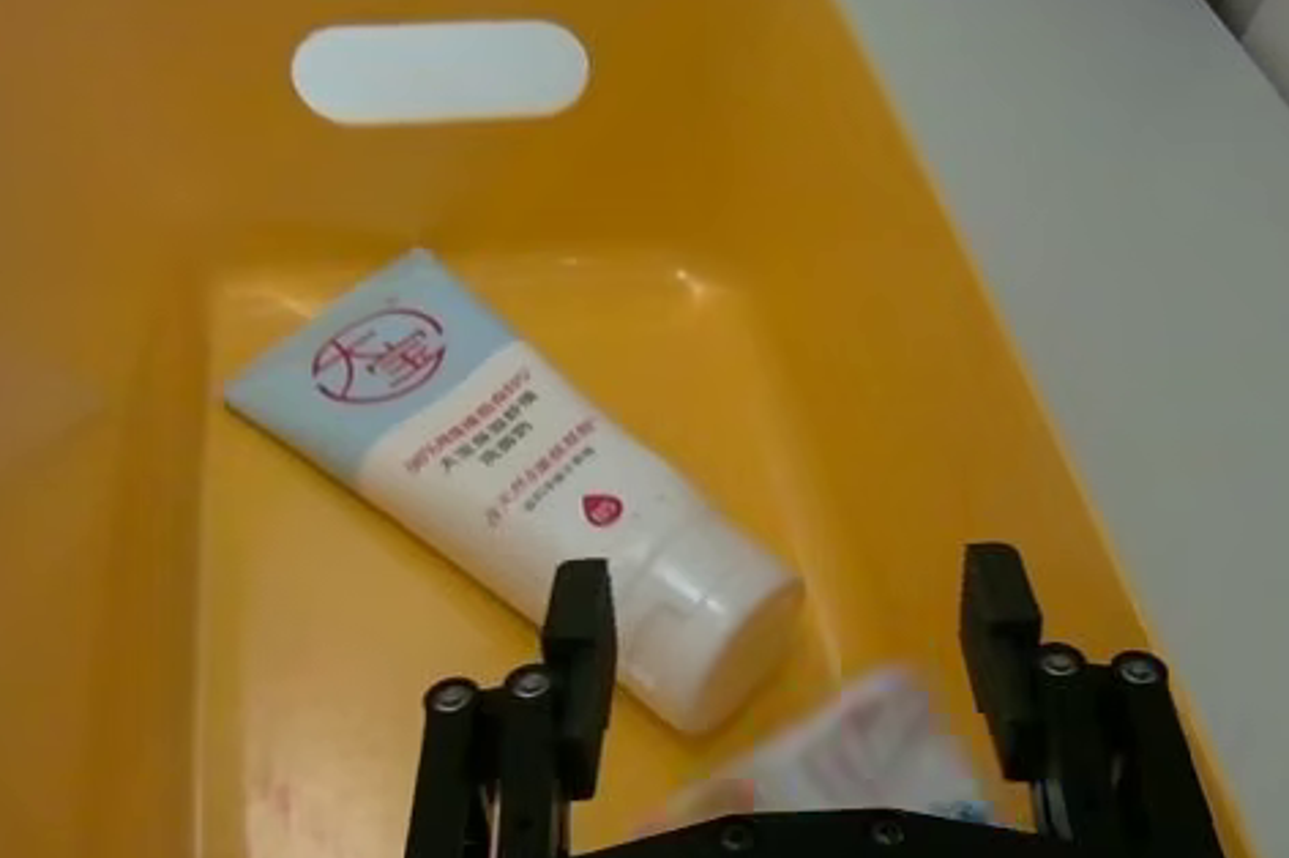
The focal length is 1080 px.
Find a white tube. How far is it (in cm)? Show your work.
Location: (503, 482)
Edge pixels: (465, 571), (587, 403)
Span in the image = sqrt((587 - 465)**2 + (571 - 403)**2) = 208 px
Physical span ~ 5.4 cm
Distance = focal length * physical span / span in the image = 1080 * 5.4 / 208 = 28.0 cm
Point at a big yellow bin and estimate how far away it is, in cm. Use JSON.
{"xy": [45, 640], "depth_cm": 21.0}
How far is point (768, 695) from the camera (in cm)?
27.9
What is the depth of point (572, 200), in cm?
33.8
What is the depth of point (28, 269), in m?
0.224
